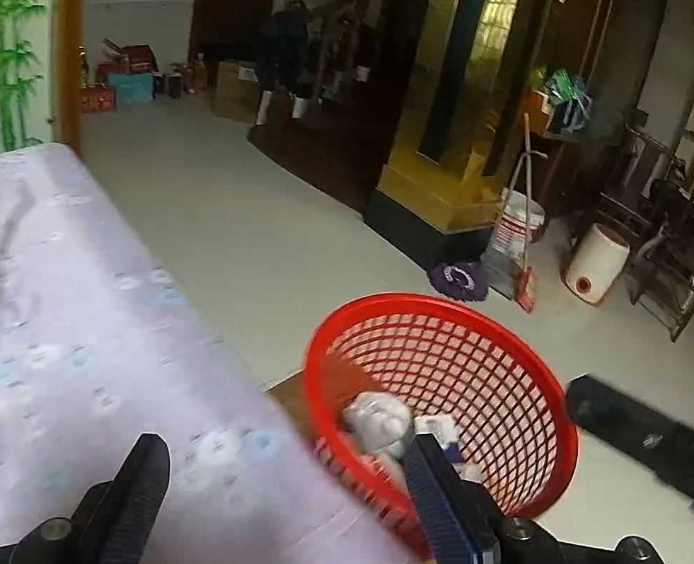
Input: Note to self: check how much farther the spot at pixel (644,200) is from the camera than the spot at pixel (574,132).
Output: 40 cm
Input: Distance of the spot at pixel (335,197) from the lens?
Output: 247 cm
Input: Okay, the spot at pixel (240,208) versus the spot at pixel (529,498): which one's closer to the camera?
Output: the spot at pixel (529,498)
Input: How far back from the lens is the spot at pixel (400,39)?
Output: 300 cm
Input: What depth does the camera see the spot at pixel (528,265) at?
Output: 238 cm
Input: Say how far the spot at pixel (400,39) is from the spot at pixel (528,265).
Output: 197 cm
